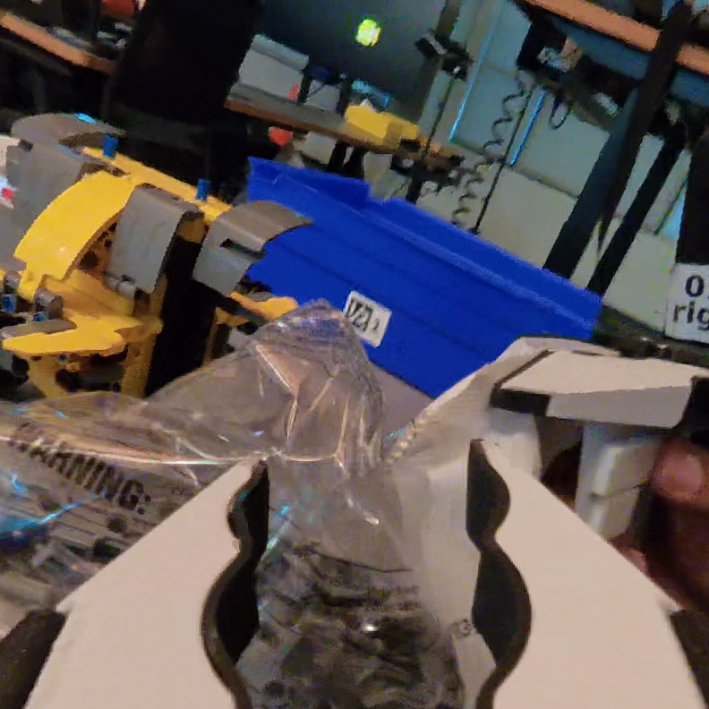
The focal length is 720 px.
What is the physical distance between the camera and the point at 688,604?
274 mm

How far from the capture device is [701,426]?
220 millimetres

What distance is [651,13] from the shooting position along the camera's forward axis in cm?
171.6

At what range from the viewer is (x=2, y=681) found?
0.077m

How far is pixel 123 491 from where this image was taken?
15.7 cm

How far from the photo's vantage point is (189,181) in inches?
103.35

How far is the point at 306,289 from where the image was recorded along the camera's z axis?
0.646 m

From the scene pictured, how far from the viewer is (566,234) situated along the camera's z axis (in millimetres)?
1871

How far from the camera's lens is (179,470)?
0.517 ft
